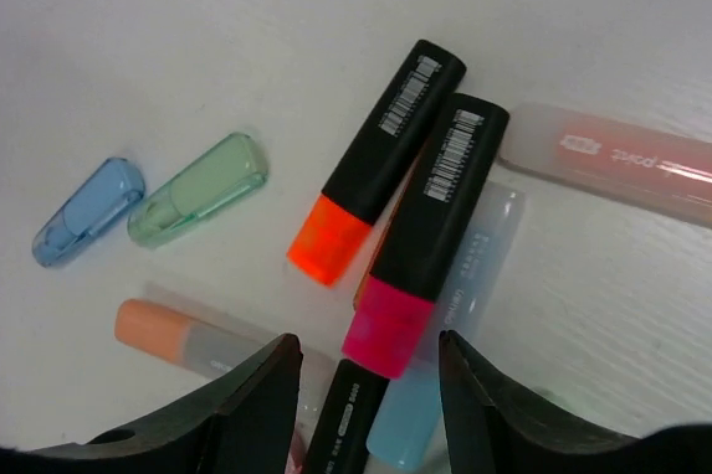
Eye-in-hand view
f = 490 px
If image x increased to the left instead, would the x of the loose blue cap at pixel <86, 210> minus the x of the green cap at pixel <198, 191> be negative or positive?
Positive.

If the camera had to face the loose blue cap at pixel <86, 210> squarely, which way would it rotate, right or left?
Left.

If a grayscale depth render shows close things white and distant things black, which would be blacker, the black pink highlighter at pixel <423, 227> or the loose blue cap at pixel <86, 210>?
The loose blue cap.

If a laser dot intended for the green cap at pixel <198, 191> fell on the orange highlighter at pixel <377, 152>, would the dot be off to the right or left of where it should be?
Right.

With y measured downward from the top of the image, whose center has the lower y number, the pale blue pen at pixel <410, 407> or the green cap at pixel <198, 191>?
The green cap.

